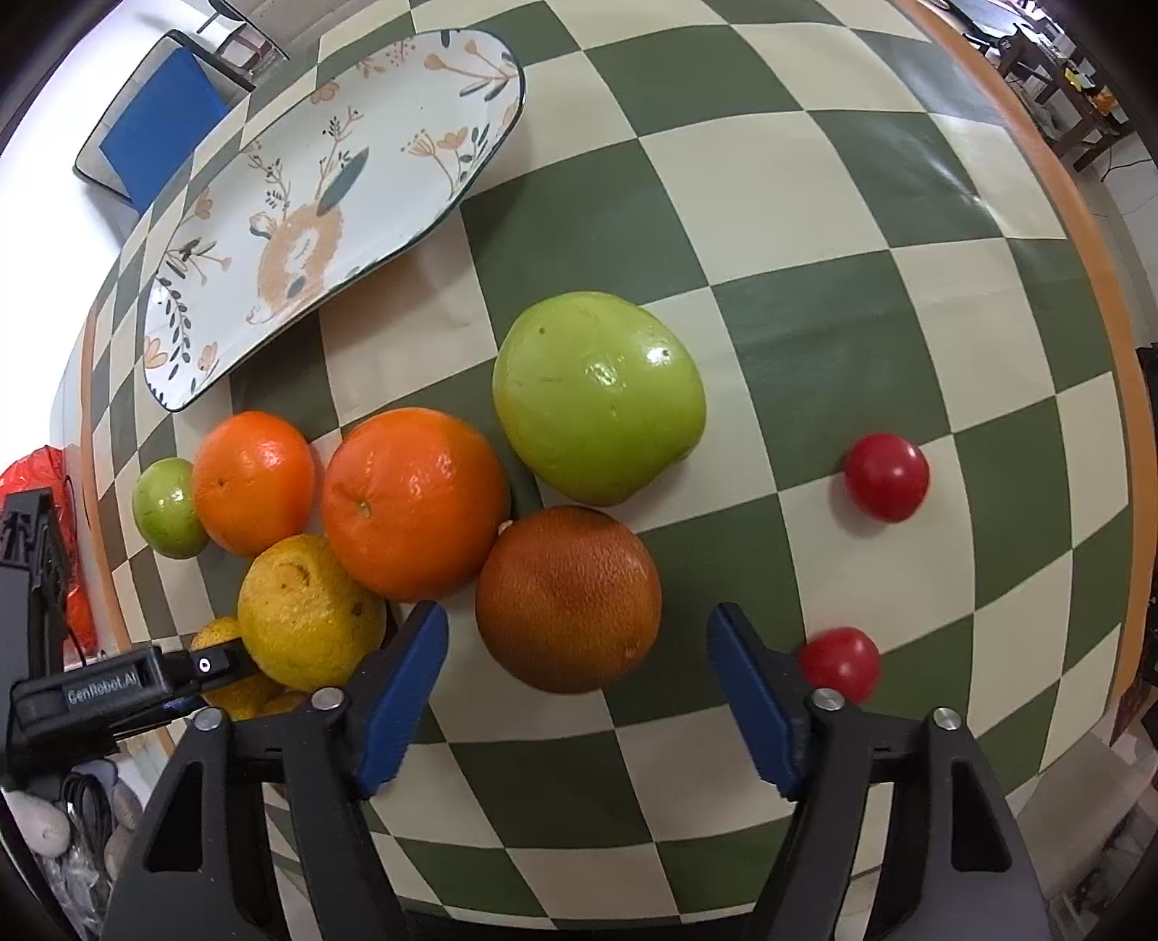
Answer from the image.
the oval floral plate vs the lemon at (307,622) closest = The lemon.
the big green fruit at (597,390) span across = 4.9 centimeters.
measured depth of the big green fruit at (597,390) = 9.9 centimeters.
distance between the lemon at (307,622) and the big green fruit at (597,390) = 11.7 centimeters.
